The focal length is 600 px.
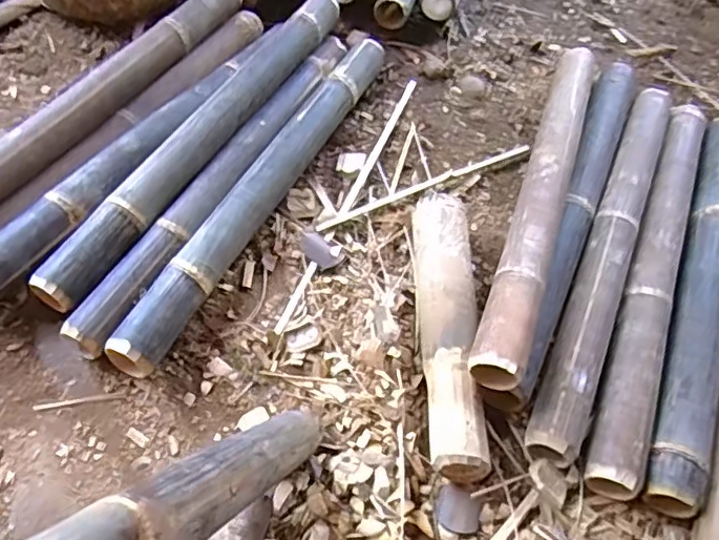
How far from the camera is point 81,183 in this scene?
751 mm

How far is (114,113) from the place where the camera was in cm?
84.6

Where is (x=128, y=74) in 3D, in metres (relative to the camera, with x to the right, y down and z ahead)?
(-0.332, -0.281, 0.849)

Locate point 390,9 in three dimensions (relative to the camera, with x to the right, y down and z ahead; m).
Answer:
(0.055, -0.461, 1.078)

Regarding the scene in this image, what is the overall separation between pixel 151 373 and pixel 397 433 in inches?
11.30

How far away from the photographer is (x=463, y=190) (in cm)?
90.2

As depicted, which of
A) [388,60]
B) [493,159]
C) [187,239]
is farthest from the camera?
[388,60]

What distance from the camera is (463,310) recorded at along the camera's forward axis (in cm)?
72.1

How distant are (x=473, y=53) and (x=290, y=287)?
59.3 centimetres

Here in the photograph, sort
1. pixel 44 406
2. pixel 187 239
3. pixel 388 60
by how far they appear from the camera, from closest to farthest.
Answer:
pixel 44 406
pixel 187 239
pixel 388 60

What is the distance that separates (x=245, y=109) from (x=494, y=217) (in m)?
0.394

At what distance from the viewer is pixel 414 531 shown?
2.067 feet

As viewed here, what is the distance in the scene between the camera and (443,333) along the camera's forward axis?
701 millimetres

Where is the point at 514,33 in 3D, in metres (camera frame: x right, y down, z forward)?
(0.287, -0.440, 1.146)

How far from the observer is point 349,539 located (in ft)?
2.017

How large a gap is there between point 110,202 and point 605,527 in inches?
26.56

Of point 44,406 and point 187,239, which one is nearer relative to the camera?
point 44,406

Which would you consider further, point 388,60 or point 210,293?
point 388,60

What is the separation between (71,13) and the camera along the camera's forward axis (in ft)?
3.282

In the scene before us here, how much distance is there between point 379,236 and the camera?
84.4 centimetres

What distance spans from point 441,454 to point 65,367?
17.50 inches

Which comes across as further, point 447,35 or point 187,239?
point 447,35

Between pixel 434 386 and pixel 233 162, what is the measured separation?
1.350 feet
